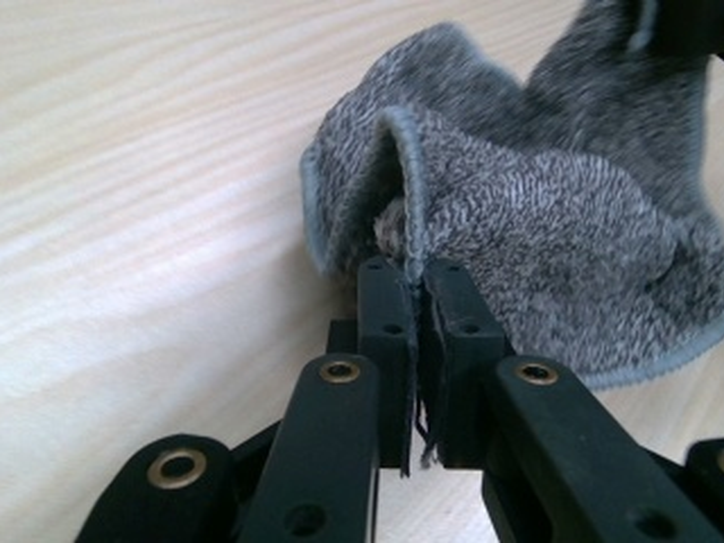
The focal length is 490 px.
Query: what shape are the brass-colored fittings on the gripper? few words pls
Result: round, ring-shaped
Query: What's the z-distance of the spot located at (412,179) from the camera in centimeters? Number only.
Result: 10.9
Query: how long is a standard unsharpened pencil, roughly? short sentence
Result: A standard unsharpened pencil is about 19 cm long.
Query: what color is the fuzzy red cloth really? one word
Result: gray
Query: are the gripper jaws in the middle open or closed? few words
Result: closed, gripping the fabric
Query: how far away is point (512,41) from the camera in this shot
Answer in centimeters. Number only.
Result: 32.8
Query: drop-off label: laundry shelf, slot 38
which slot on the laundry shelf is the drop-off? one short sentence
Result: The drop-off is slot 38.
